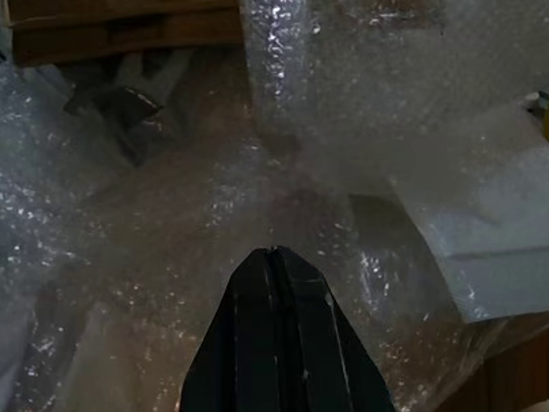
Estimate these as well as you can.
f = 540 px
Of pixel (401, 233) and pixel (343, 50), the camera is farther from pixel (401, 233).
In camera coordinates, pixel (111, 243) has a depth of 37.2 cm.
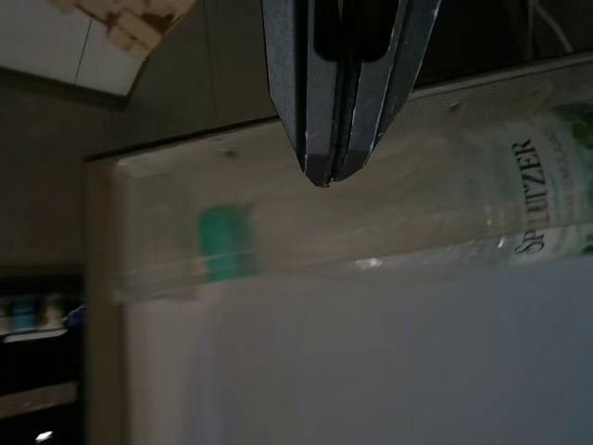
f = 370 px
Of pixel (302, 48) and pixel (137, 78), the camera is farther from pixel (137, 78).
In camera coordinates, pixel (294, 118) has a depth of 7.8 cm.
